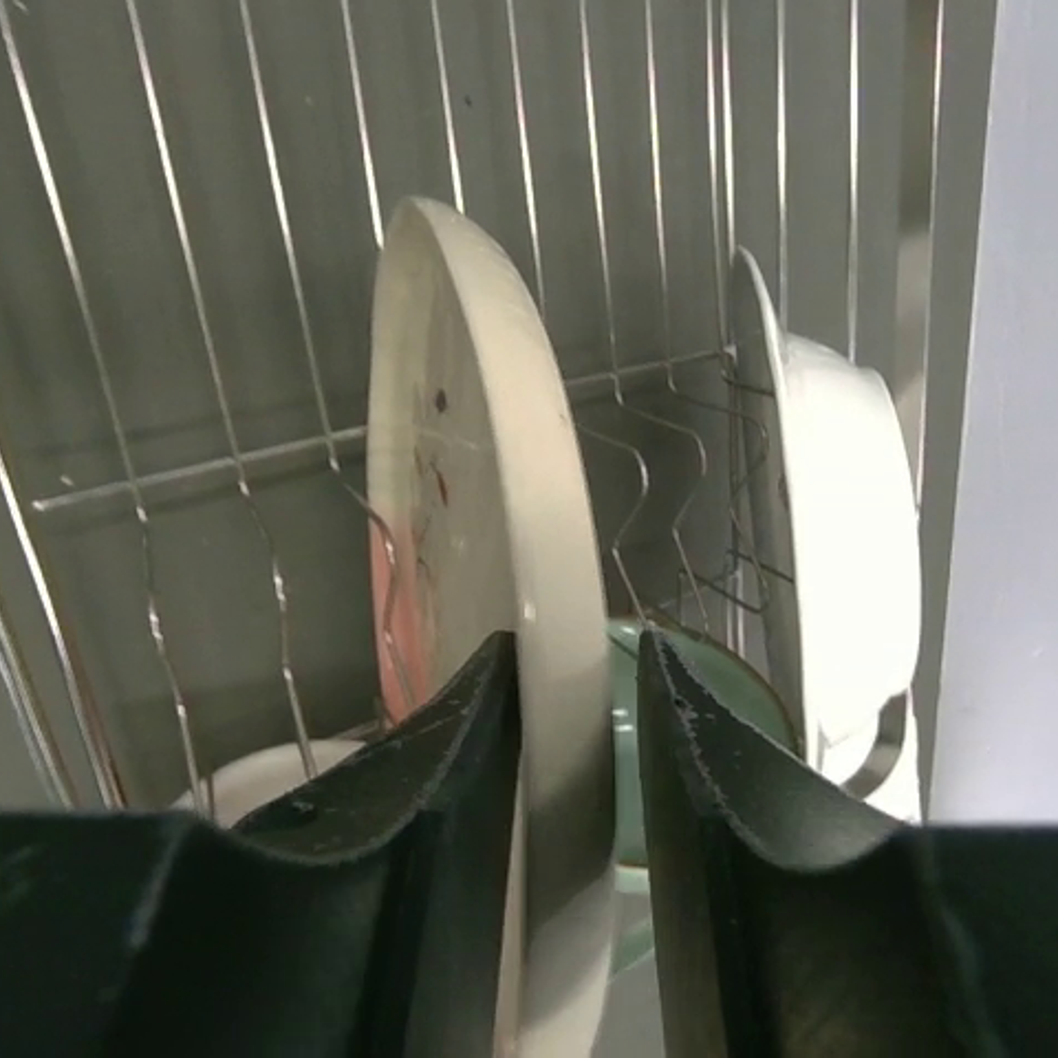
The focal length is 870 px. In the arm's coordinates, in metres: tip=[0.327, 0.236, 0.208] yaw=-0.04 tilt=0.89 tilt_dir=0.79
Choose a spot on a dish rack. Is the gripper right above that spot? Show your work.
Dish rack: pixel (153, 186)
Going straight down, the gripper lands at: (225, 480)
Gap right in the picture ≈ -0.014 m
Gap up in the picture ≈ 0.092 m
Picture right, in the arm's axes = (cos(yaw), sin(yaw)) = (cos(-0.04), sin(-0.04)) = (0.999, -0.040)
Picture up, in the arm's axes = (-sin(yaw), cos(yaw)) = (0.040, 0.999)
Move = gap right × picture right + gap up × picture up = -0.014 × (0.999, -0.040) + 0.092 × (0.040, 0.999) = (-0.010, 0.092) m
Goal = tip + move = (0.327, 0.236) + (-0.010, 0.092) = (0.317, 0.328) m
Distance to move = √((-0.010)² + 0.092²) = 0.093 m
Lined up (within 0.02 m)? 0.093 ≥ 0.02, so no
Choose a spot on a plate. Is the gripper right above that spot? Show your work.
Plate: pixel (521, 512)
Going straight down, the gripper lands at: (225, 480)
Gap right in the picture ≈ -0.016 m (measured parallel to the ground, though from here the point appears right of the landing spot)
Gap up in the picture ≈ 0.027 m (measured parallel to the ground, though from here the point appears below the landing spot)
Picture right, in the arm's axes = (cos(yaw), sin(yaw)) = (cos(-0.04), sin(-0.04)) = (0.999, -0.040)
Picture up, in the arm's axes = (-sin(yaw), cos(yaw)) = (0.040, 0.999)
Move = gap right × picture right + gap up × picture up = -0.016 × (0.999, -0.040) + 0.027 × (0.040, 0.999) = (-0.015, 0.028) m
Goal = tip + move = (0.327, 0.236) + (-0.015, 0.028) = (0.312, 0.264) m
Distance to move = √((-0.015)² + 0.028²) = 0.032 m
Lined up (within 0.02 m)? 0.032 ≥ 0.02, so no
